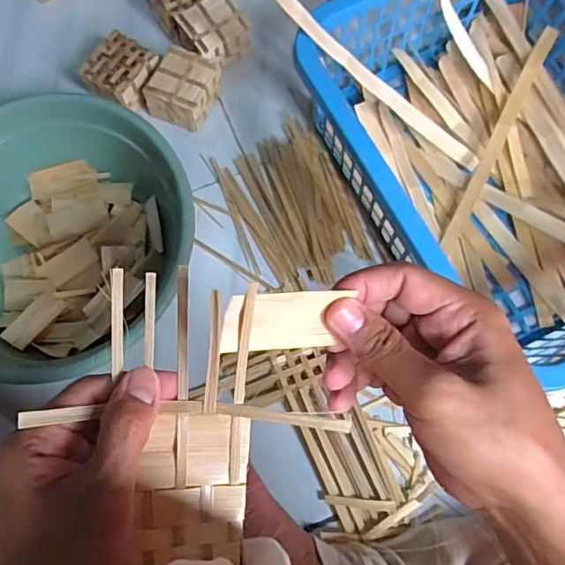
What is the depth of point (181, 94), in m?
0.613
